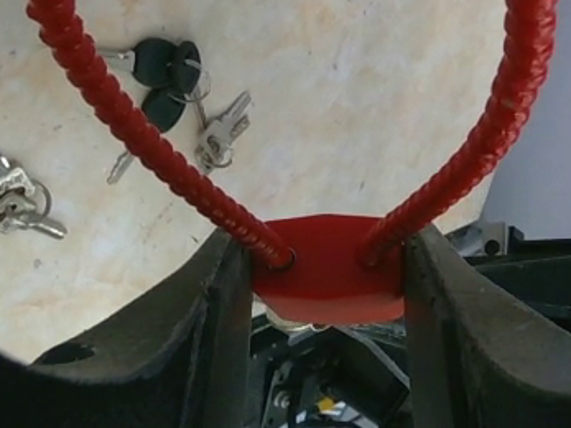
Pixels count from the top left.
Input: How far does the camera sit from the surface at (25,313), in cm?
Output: It's about 30.6 cm away.
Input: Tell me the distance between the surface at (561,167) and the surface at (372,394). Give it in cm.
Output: About 35.8 cm, straight-line.
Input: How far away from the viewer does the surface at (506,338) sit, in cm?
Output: I'd say 7.8 cm.
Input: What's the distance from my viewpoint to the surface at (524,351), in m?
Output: That's 0.073 m.
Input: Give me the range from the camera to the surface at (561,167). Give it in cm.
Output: The surface at (561,167) sits about 70.6 cm away.
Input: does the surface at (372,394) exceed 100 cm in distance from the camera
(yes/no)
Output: No.
